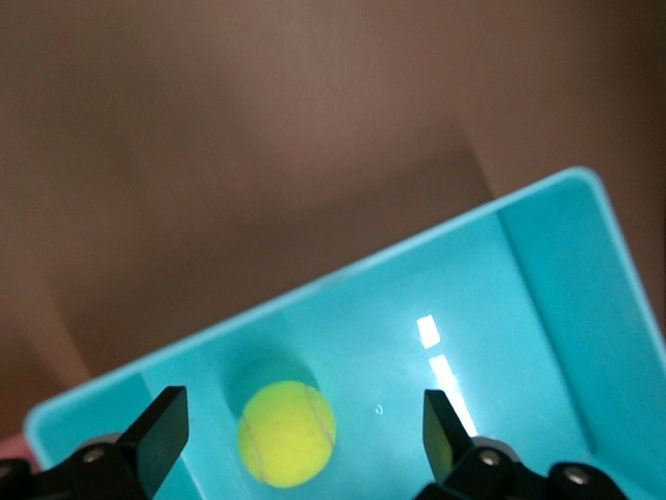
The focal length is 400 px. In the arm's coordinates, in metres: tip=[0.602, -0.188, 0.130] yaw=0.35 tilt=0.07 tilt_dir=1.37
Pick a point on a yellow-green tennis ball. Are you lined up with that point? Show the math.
Yellow-green tennis ball: at (287, 421)
Spot straight below the gripper: (312, 325)
Gap right in the image ≈ -0.017 m
Gap up in the image ≈ -0.056 m
Image right, in the arm's axes = (cos(yaw), sin(yaw)) = (cos(0.35), sin(0.35)) = (0.939, 0.343)
Image up, in the arm's axes = (-sin(yaw), cos(yaw)) = (-0.343, 0.939)
Move = gap right × image right + gap up × image up = -0.017 × (0.939, 0.343) + (-0.056) × (-0.343, 0.939) = (0.003, -0.058) m
Target = tip + move = (0.602, -0.188) + (0.003, -0.058) = (0.605, -0.246) m
Distance to move = √(0.003² + (-0.058)²) = 0.058 m
Lined up (within 0.02 m)? 0.058 ≥ 0.02, so no
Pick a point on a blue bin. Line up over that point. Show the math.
Blue bin: at (512, 307)
Spot straight below the gripper: (312, 325)
Gap right in the image ≈ 0.145 m
Gap up in the image ≈ 0.010 m
Image right, in the arm's axes = (cos(yaw), sin(yaw)) = (cos(0.35), sin(0.35)) = (0.939, 0.343)
Image up, in the arm's axes = (-sin(yaw), cos(yaw)) = (-0.343, 0.939)
Move = gap right × image right + gap up × image up = 0.145 × (0.939, 0.343) + 0.010 × (-0.343, 0.939) = (0.133, 0.059) m
Target = tip + move = (0.602, -0.188) + (0.133, 0.059) = (0.735, -0.129) m
Distance to move = √(0.133² + 0.059²) = 0.145 m
Lined up to begin with (within 0.02 m)? 0.145 ≥ 0.02, so no
